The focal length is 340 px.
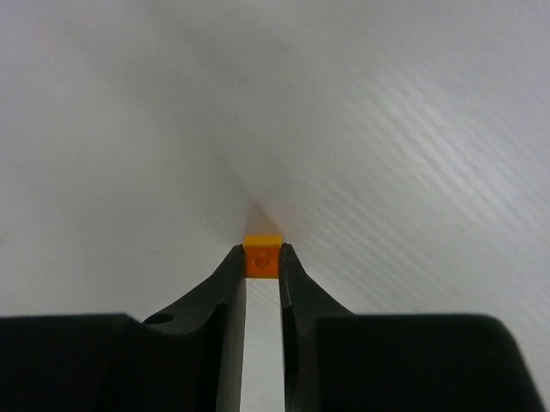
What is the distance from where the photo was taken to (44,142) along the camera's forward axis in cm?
15.7

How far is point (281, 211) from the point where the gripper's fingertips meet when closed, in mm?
20

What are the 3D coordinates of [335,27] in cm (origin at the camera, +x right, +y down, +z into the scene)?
(2.3, -6.9, 12.9)

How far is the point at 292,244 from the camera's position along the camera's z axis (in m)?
0.159

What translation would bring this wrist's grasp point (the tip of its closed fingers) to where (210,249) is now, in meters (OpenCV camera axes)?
(-0.027, 0.001, 0.015)

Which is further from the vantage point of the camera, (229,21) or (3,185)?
(3,185)

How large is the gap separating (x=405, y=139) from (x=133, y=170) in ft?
0.395

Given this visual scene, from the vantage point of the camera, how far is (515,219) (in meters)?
0.144

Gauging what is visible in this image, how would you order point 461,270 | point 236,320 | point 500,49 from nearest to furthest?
point 236,320, point 500,49, point 461,270

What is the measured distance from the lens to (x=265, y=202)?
0.154 meters

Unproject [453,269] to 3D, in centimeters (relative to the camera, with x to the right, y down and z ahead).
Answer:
(8.1, 2.8, 15.5)

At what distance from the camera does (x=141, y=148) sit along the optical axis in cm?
15.2

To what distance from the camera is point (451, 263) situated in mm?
154

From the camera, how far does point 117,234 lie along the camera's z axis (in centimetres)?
16.8

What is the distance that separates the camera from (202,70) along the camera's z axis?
0.139 m

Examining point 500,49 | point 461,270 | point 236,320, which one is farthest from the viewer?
point 461,270

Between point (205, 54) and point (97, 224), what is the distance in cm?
9.7

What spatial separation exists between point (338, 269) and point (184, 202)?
3.11 inches

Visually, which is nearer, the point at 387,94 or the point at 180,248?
the point at 387,94

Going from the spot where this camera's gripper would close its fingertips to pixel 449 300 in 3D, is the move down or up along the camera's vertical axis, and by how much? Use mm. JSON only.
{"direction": "down", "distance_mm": 25}

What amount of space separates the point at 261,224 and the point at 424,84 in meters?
0.090

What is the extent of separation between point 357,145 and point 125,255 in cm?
12.5

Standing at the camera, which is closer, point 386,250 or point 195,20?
point 195,20

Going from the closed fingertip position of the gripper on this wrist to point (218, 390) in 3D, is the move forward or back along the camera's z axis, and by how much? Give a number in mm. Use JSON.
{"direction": "back", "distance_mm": 85}

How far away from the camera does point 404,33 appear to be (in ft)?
0.419

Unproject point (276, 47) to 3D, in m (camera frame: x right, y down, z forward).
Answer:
(0.000, -0.064, 0.134)

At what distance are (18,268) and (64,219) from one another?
0.044 meters
